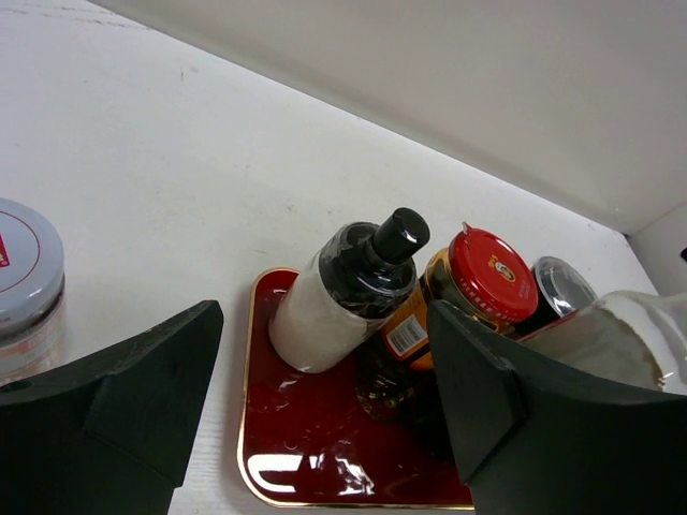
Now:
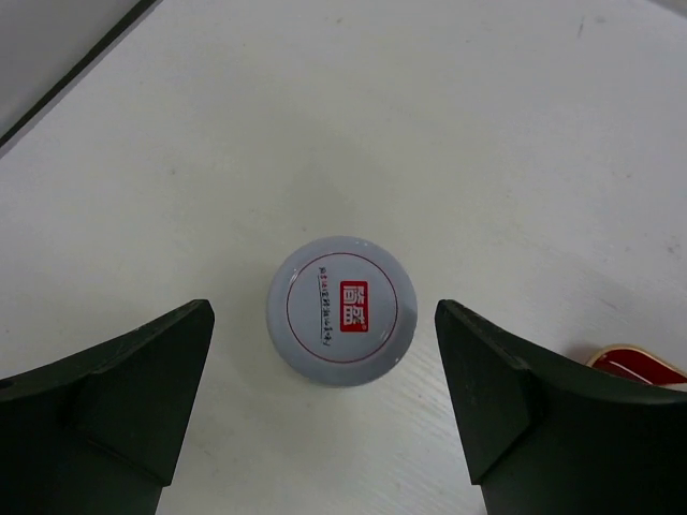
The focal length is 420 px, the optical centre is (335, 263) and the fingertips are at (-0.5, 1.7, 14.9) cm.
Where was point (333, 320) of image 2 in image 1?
out of view
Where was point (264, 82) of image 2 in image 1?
out of view
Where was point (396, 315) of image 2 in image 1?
[39, 254]
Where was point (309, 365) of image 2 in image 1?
out of view
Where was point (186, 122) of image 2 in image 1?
out of view
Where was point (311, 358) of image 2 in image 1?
out of view
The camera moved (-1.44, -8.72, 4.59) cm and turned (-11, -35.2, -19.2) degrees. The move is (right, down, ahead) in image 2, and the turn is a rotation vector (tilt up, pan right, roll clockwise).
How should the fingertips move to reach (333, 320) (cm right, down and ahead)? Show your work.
Match in image 1: out of view, so can't triangulate
Depth ≈ 16.6 cm
Right of the camera = (x - centre x) * depth / focal length = (333 - 335) * 16.6 / 420 = -0.1 cm
Down from the camera = (y - centre y) * depth / focal length = (320 - 263) * 16.6 / 420 = 2.3 cm
Offset = (right, down, depth) - fingertips = (-0.1, 2.3, 16.6) - (-0.5, 1.7, 14.9) = (0.4, 0.6, 1.7) cm
Would closing now pinch that exact spot? maybe
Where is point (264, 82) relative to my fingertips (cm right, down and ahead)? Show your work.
Match in image 1: out of view, so can't triangulate
Depth ≈ 30.9 cm
Right of the camera ≈ -5.3 cm
Down from the camera ≈ -13.5 cm
Offset = (right, down, depth) - fingertips = (-5.3, -13.5, 30.9) - (-0.5, 1.7, 14.9) = (-4.8, -15.2, 16.0) cm
Would closing now pinch that exact spot? no
